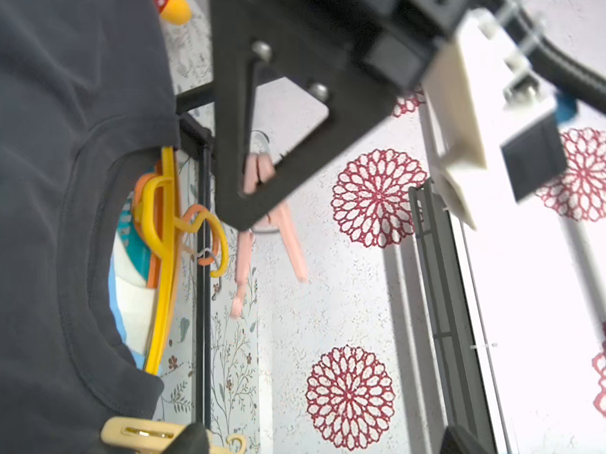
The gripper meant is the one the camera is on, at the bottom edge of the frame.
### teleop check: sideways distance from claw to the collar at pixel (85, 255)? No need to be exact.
Around 145 millimetres to the left.

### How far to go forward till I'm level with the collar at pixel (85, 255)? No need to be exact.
Roughly 111 millimetres.

